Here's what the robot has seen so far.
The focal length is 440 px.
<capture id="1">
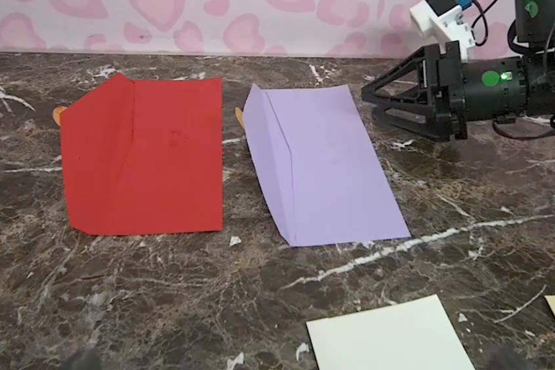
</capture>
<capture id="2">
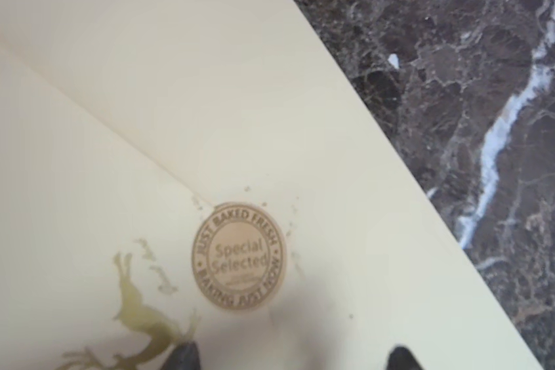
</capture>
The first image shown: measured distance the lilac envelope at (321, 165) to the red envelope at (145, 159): 17.4 cm
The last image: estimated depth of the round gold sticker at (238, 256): 9.6 cm
